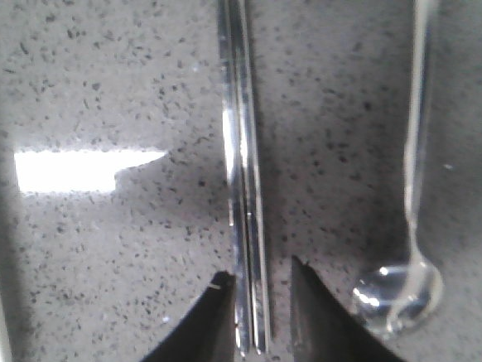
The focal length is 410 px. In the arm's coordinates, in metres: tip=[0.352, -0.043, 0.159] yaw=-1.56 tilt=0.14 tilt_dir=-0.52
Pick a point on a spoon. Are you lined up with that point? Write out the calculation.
Spoon: at (396, 296)
Spot straight below the gripper: (259, 244)
Offset right in the image ≈ 0.056 m
Offset up in the image ≈ -0.025 m
Image right, in the arm's axes = (cos(yaw), sin(yaw)) = (cos(-1.56), sin(-1.56)) = (0.011, -1.000)
Image up, in the arm's axes = (-sin(yaw), cos(yaw)) = (1.000, 0.011)
Move = offset right × image right + offset up × image up = 0.056 × (0.011, -1.000) + (-0.025) × (1.000, 0.011) = (-0.024, -0.056) m
New position = tip + move = (0.352, -0.043) + (-0.024, -0.056) = (0.328, -0.099) m
Distance to move = √((-0.024)² + (-0.056)²) = 0.061 m
Lined up (within 0.02 m)? 0.061 ≥ 0.02, so no
